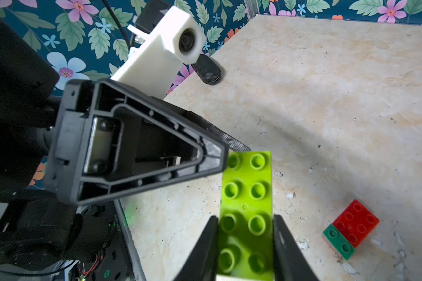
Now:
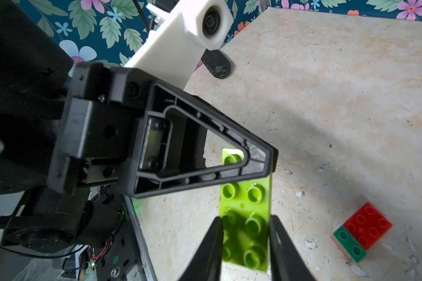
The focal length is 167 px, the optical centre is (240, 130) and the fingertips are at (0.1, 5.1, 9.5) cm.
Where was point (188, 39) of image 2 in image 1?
[166, 56]
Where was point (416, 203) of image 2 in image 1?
[402, 198]
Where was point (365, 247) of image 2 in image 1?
[354, 244]
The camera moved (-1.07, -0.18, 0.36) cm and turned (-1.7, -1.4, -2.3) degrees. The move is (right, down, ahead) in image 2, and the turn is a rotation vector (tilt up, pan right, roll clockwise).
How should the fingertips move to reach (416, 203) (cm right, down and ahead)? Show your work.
Same point in image 1: (402, 198)
Lens distortion: small
With the camera's turn undone = (402, 198) rotated by (1.7, 1.4, 2.3) degrees = (405, 200)
Parallax in x = 405 - 416 = -11 px
Pixels from centre = 405 - 240 = 165 px
Depth = (focal length · move right - pixels from centre · move ahead) / parallax = (167 · (-1.07) - 165 · 0.36) / (-11) = (-178.69 - 59.4) / (-11) = -238.09 / (-11) = 21.6 cm
Right of the camera ≈ 22.9 cm
Down from the camera ≈ 9.0 cm
From the fingertips = (right, down, depth) - fingertips = (22.9, 9.0, 21.6) - (0.1, 5.1, 9.5) = (22.8, 3.9, 12.1) cm
Between the fingers? no
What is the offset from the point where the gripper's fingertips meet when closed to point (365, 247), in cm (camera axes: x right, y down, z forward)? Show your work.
Same point in image 1: (354, 244)
Lens distortion: small
With the camera's turn undone = (354, 244) rotated by (1.7, 1.4, 2.3) degrees = (353, 243)
Parallax in x = 353 - 365 = -12 px
Pixels from centre = 353 - 240 = 113 px
Depth = (focal length · move right - pixels from centre · move ahead) / parallax = (167 · (-1.07) - 113 · 0.36) / (-12) = (-178.69 - 40.68) / (-12) = -219.37 / (-12) = 18.3 cm
Right of the camera ≈ 13.8 cm
Down from the camera ≈ 12.2 cm
From the fingertips = (right, down, depth) - fingertips = (13.8, 12.2, 18.3) - (0.1, 5.1, 9.5) = (13.7, 7.1, 8.8) cm
Between the fingers? no
